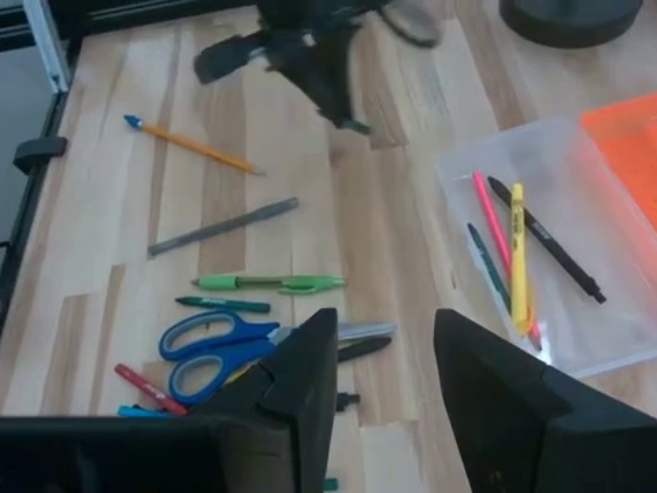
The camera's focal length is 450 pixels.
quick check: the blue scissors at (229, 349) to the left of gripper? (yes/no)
Yes

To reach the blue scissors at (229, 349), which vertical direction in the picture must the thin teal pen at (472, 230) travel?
down

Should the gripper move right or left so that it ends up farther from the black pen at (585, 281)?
left

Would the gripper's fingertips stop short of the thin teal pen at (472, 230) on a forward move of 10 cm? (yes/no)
Yes

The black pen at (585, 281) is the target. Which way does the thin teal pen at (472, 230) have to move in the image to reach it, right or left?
right

